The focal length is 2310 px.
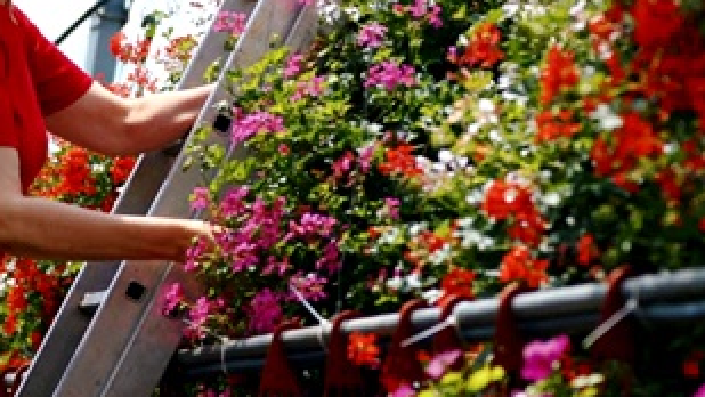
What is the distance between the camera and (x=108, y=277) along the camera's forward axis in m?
5.04

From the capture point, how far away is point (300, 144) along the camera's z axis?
4474 mm

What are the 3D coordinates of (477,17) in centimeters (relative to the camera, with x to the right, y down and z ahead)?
(25, -36, 454)

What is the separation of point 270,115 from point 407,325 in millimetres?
939

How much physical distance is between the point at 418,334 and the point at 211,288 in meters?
0.93

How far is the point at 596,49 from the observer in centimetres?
339

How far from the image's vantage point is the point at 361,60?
462 cm

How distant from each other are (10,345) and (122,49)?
31.2 inches

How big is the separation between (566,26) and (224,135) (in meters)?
1.33

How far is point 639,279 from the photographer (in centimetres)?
318

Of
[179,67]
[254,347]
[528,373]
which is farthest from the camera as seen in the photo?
[179,67]

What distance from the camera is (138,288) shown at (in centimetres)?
472

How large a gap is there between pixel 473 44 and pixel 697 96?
2.62 feet

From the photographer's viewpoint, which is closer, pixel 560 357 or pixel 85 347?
pixel 560 357

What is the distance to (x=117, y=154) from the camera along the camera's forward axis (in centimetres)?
509

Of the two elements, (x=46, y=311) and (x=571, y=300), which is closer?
(x=571, y=300)

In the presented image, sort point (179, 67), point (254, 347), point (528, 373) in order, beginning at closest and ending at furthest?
1. point (528, 373)
2. point (254, 347)
3. point (179, 67)

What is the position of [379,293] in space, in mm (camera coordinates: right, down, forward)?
(48, 168, 4104)

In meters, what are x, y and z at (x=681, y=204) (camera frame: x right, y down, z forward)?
(0.45, 0.01, 3.18)

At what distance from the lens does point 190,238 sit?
14.6 ft

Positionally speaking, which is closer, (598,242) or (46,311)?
(598,242)

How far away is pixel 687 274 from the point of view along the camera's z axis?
10.2 ft

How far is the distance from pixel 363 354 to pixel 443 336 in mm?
271
